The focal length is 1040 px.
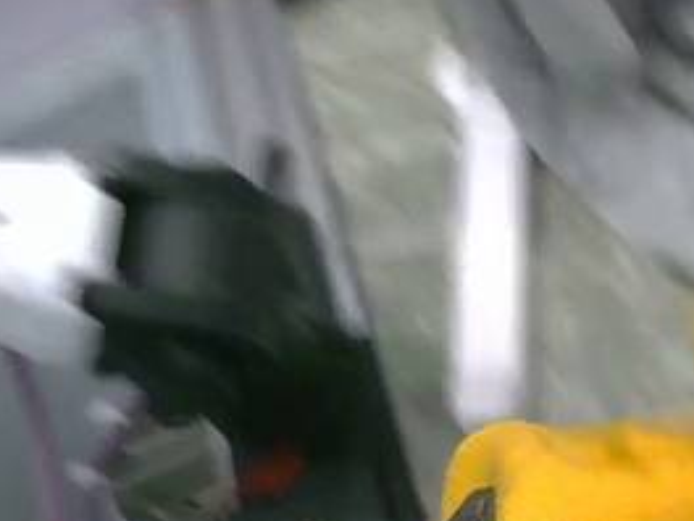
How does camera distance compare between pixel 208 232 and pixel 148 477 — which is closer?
pixel 208 232

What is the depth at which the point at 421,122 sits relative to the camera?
56.6cm

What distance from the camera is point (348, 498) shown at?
0.47 meters

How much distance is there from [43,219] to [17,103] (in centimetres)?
34.0

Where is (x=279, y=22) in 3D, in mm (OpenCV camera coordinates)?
(-36, -138, 646)

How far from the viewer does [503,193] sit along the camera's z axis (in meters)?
0.50

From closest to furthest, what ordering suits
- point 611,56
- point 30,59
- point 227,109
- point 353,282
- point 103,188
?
point 103,188 < point 611,56 < point 353,282 < point 227,109 < point 30,59

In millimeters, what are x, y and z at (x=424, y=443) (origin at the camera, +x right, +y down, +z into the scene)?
(36, 84, 474)

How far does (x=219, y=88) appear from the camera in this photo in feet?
2.10

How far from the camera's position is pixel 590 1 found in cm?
44.5

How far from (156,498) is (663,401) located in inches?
9.71

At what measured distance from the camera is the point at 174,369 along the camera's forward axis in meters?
0.40

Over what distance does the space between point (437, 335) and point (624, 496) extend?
1.255 feet

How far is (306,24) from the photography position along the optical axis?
25.18 inches

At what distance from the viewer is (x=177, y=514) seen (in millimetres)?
505

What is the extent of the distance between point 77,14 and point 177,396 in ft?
1.15

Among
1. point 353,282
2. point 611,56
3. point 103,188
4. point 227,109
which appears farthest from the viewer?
point 227,109

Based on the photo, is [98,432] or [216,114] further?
[216,114]

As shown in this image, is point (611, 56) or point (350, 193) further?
point (350, 193)

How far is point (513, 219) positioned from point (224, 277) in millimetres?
155

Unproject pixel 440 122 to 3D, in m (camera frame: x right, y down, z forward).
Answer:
(0.051, -0.072, 0.560)

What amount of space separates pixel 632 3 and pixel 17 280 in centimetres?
30.4

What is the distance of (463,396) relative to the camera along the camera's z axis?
449 millimetres
